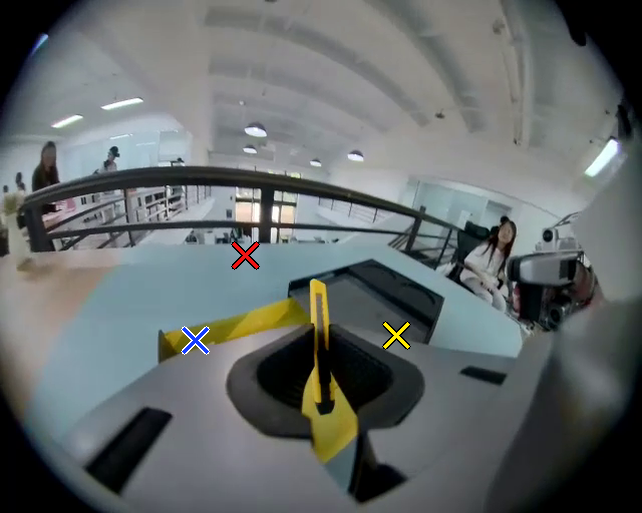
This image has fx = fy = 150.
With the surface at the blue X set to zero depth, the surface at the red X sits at 29.8 centimetres.
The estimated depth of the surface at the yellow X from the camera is 18.4 centimetres.
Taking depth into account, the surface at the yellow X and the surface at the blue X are 27.9 centimetres apart.
